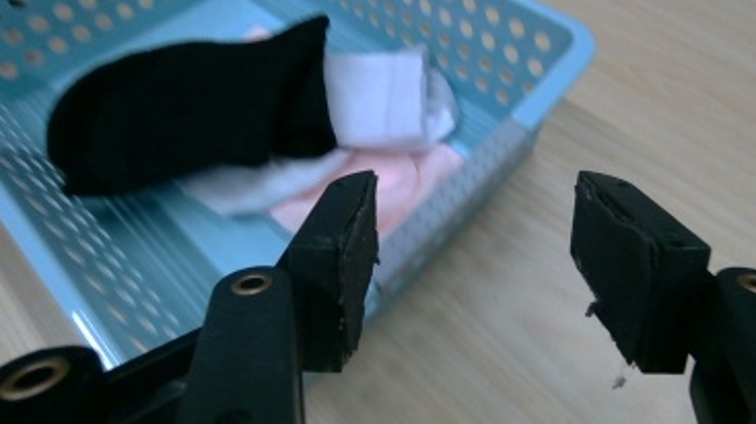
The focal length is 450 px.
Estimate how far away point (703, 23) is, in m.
0.330
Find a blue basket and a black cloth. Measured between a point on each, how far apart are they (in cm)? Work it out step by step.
Blue basket: pixel (132, 254), depth: about 22.6 cm
Black cloth: pixel (194, 106), depth: about 23.7 cm
Difference across the image: about 8.1 cm
Depth difference = 23.7 - 22.6 = 1.1 cm
Distance = sqrt(difference across the image^2 + depth difference^2) = sqrt(8.1^2 + 1.1^2) = 8.2 cm
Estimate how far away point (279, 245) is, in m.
0.230
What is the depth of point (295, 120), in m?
0.221
